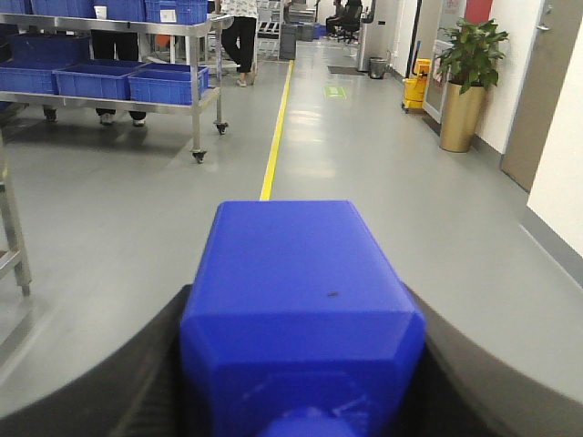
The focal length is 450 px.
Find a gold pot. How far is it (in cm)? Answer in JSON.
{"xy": [462, 108], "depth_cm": 353.7}
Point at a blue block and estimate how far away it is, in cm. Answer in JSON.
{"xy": [302, 327], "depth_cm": 8.8}
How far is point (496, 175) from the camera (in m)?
3.249
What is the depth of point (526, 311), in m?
1.819
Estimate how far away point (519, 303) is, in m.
1.867
